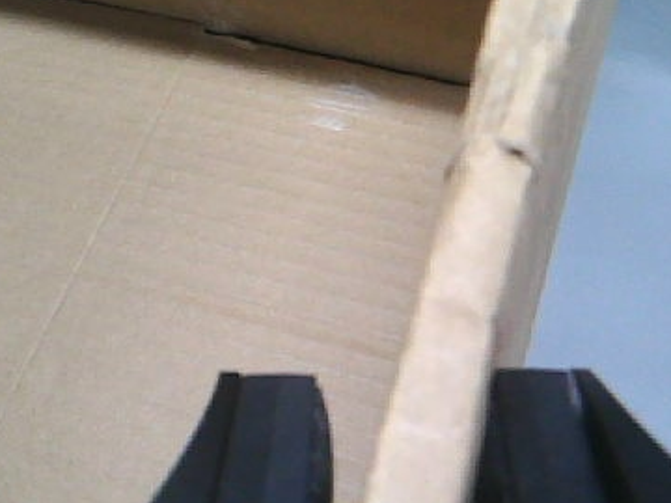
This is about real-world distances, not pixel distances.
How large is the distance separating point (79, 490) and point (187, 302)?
6.5 centimetres

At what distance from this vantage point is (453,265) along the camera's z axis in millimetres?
110

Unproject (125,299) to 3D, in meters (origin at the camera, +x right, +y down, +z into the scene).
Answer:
(-0.069, 0.015, 0.312)

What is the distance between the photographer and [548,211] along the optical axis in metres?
0.15

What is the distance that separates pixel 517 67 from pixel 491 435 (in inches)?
1.77

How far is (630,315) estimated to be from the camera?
1.09 m

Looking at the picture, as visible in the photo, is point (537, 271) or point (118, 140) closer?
point (537, 271)

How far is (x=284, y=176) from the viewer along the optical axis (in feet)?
1.07

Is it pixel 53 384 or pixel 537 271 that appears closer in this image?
pixel 537 271

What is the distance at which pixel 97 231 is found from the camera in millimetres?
326

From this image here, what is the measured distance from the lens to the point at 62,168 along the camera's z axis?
0.34 metres

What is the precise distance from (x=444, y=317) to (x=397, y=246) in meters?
0.21

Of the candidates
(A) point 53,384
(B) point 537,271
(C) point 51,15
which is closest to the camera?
(B) point 537,271

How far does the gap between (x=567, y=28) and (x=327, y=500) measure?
0.216 ft

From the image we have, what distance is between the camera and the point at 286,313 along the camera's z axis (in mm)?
302

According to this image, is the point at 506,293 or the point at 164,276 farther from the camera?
the point at 164,276

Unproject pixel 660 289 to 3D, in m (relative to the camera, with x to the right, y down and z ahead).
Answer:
(0.394, 0.046, 1.102)

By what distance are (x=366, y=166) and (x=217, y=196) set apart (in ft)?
0.17

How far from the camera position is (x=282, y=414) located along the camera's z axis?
0.310 ft

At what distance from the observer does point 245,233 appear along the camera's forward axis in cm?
31.8

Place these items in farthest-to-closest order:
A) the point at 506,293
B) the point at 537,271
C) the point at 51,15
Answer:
1. the point at 51,15
2. the point at 537,271
3. the point at 506,293

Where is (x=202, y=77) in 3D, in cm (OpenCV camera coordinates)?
(-5.1, -6.7, 35.1)
